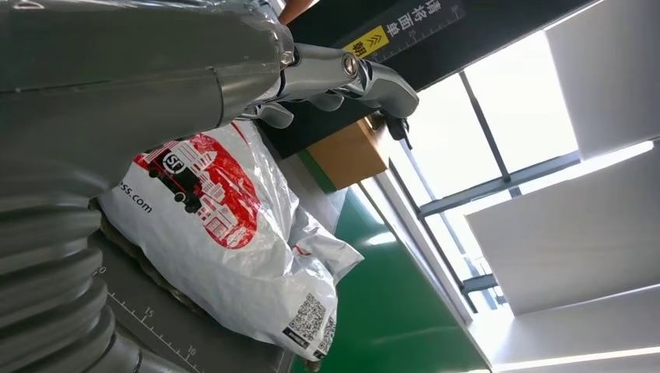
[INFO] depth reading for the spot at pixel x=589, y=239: 1.737 meters.
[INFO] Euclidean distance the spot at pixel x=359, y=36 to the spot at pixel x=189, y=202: 0.227 meters.
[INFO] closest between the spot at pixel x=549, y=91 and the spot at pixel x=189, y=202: The spot at pixel x=189, y=202.
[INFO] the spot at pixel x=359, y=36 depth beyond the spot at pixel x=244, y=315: 0.110 meters.
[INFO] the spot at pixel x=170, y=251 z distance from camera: 0.200 meters.
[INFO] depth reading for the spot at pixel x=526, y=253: 1.815 meters.
